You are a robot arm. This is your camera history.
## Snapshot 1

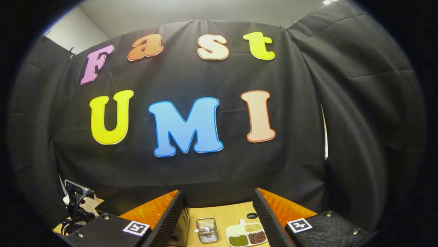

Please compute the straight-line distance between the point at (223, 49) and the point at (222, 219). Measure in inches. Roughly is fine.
About 41 inches

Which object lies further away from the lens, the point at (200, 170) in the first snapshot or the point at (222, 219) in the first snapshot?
The point at (200, 170) in the first snapshot

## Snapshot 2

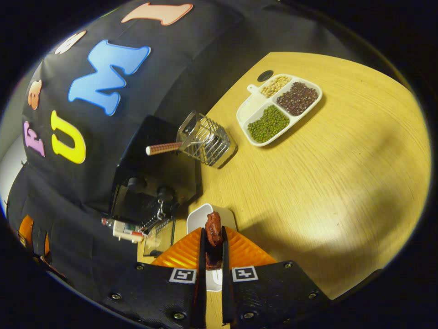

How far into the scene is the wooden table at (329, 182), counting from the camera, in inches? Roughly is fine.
About 5 inches

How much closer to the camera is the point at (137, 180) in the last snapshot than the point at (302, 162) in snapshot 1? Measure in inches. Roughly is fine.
17 inches

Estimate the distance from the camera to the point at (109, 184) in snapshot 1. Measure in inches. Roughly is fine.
About 21 inches

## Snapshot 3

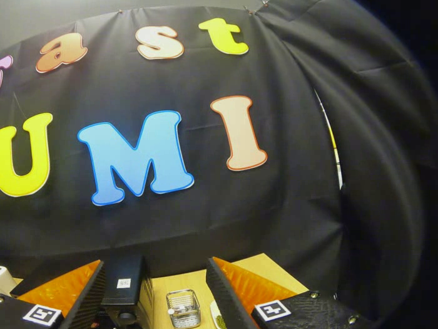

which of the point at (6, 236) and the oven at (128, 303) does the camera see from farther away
The point at (6, 236)

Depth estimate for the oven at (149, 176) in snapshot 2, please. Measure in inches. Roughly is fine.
About 10 inches

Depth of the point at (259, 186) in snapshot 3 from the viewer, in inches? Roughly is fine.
About 29 inches

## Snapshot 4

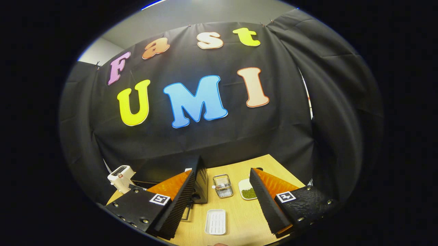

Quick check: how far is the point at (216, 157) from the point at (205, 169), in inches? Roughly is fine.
About 6 inches

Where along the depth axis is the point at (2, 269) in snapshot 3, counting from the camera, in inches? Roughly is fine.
About 11 inches

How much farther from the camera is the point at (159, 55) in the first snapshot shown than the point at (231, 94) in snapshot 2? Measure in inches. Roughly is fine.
11 inches

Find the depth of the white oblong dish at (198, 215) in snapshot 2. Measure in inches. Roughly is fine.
About 9 inches

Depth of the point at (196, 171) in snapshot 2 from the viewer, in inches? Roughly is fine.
About 15 inches

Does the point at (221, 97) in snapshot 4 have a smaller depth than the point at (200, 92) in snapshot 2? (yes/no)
No

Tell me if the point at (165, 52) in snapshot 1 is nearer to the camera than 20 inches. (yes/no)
No

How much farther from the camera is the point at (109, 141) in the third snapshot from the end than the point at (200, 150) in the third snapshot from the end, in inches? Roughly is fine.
About 9 inches

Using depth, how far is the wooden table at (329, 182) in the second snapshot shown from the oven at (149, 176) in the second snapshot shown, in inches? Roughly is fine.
About 11 inches

